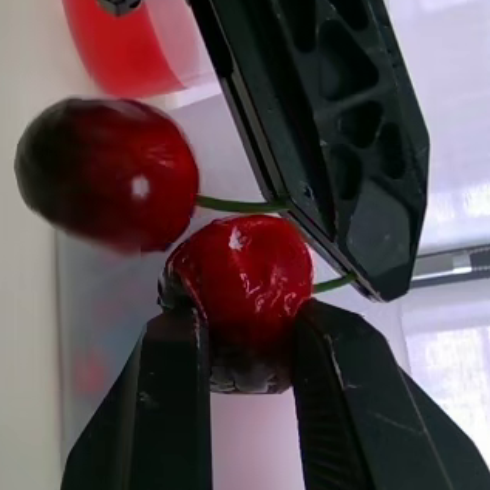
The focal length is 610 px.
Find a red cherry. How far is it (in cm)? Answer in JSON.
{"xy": [105, 167], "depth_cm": 10.0}
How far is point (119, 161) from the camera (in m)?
0.100
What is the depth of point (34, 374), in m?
0.392
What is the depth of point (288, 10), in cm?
9.8
